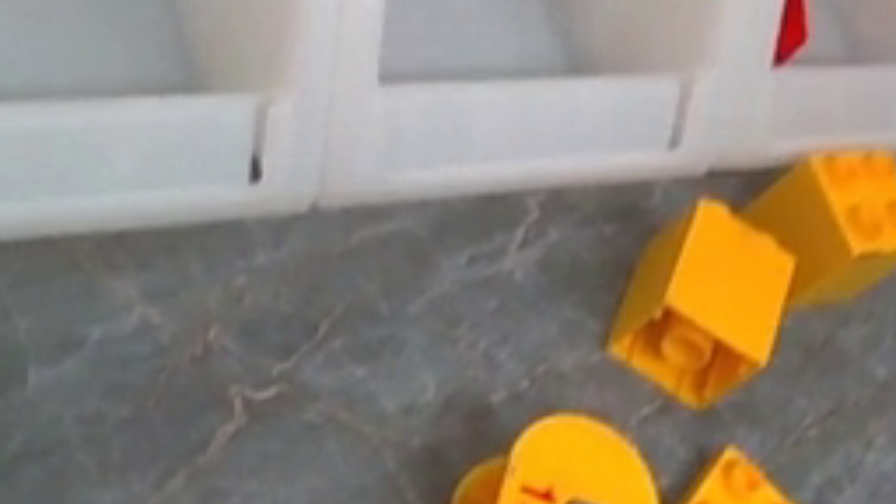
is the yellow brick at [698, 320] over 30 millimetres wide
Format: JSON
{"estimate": true}
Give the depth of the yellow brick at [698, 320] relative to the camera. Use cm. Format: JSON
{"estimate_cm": 34.6}
